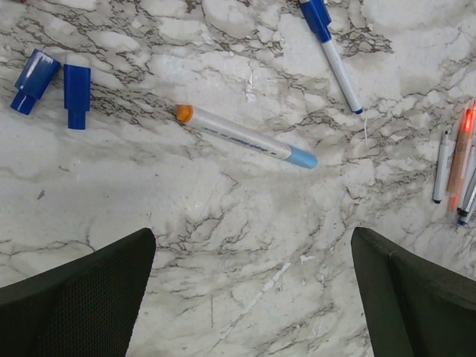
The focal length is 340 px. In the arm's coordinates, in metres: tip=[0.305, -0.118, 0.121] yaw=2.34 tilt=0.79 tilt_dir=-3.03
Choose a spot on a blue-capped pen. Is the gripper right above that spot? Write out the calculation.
Blue-capped pen: pixel (315, 21)
Going straight down, the gripper lands at: (175, 182)
Gap right in the picture ≈ 0.109 m
Gap up in the picture ≈ 0.113 m
Picture right, in the arm's axes = (cos(yaw), sin(yaw)) = (cos(2.34), sin(2.34)) = (-0.696, 0.718)
Picture up, in the arm's axes = (-sin(yaw), cos(yaw)) = (-0.718, -0.696)
Move = gap right · picture right + gap up · picture up = 0.109 · (-0.696, 0.718) + 0.113 · (-0.718, -0.696) = (-0.157, 0.000) m
Target = tip + move = (0.305, -0.118) + (-0.157, 0.000) = (0.148, -0.118) m
Distance to move = √((-0.157)² + 0.000²) = 0.157 m
Lined up (within 0.02 m)? 0.157 ≥ 0.02, so no
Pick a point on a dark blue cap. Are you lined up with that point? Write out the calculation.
Dark blue cap: pixel (76, 73)
Going straight down, the gripper lands at: (175, 182)
Gap right in the picture ≈ -0.053 m
Gap up in the picture ≈ 0.071 m
Picture right, in the arm's axes = (cos(yaw), sin(yaw)) = (cos(2.34), sin(2.34)) = (-0.696, 0.718)
Picture up, in the arm's axes = (-sin(yaw), cos(yaw)) = (-0.718, -0.696)
Move = gap right · picture right + gap up · picture up = -0.053 · (-0.696, 0.718) + 0.071 · (-0.718, -0.696) = (-0.014, -0.087) m
Target = tip + move = (0.305, -0.118) + (-0.014, -0.087) = (0.291, -0.205) m
Distance to move = √((-0.014)² + (-0.087)²) = 0.088 m
Lined up (within 0.02 m)? 0.088 ≥ 0.02, so no
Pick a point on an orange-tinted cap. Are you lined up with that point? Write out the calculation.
Orange-tinted cap: pixel (184, 111)
Going straight down, the gripper lands at: (175, 182)
Gap right in the picture ≈ 0.007 m
Gap up in the picture ≈ 0.049 m
Picture right, in the arm's axes = (cos(yaw), sin(yaw)) = (cos(2.34), sin(2.34)) = (-0.696, 0.718)
Picture up, in the arm's axes = (-sin(yaw), cos(yaw)) = (-0.718, -0.696)
Move = gap right · picture right + gap up · picture up = 0.007 · (-0.696, 0.718) + 0.049 · (-0.718, -0.696) = (-0.040, -0.029) m
Target = tip + move = (0.305, -0.118) + (-0.040, -0.029) = (0.265, -0.147) m
Distance to move = √((-0.040)² + (-0.029)²) = 0.049 m
Lined up (within 0.02 m)? 0.049 ≥ 0.02, so no
